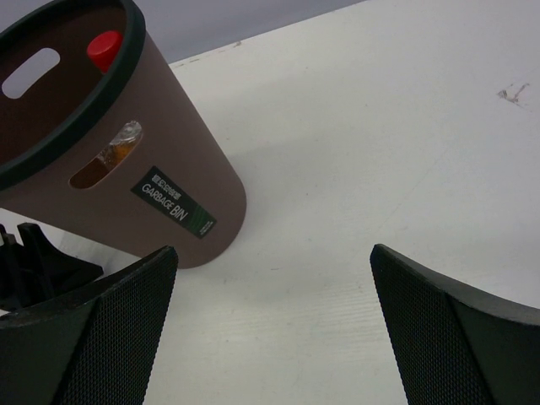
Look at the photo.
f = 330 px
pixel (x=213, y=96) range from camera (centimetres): 54.1
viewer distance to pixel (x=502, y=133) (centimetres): 36.8
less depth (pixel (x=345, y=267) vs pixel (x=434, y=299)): pixel (x=434, y=299)
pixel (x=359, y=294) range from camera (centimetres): 34.1
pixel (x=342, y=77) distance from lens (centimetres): 47.5
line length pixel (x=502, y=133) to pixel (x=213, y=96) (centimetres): 40.9
